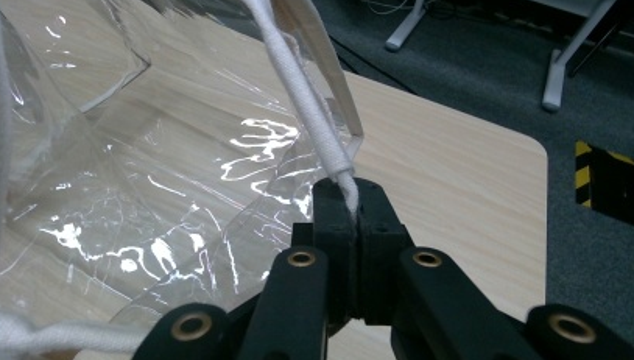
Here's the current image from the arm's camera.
The spot at pixel (507, 268) and the spot at pixel (187, 125) differ in depth, and the closer of them is the spot at pixel (507, 268).
The spot at pixel (461, 108) and the spot at pixel (525, 38) differ in depth, and the closer of them is the spot at pixel (461, 108).
The spot at pixel (556, 195) and the spot at pixel (619, 81) differ in depth, and the closer of them is the spot at pixel (556, 195).
The z-distance from the camera to the spot at pixel (84, 120) is 35 cm.
A straight line from the spot at pixel (507, 268) to the spot at pixel (187, 125) would be 35 cm long.
The straight-line distance between the spot at pixel (84, 120) and the spot at pixel (619, 81) is 222 cm.
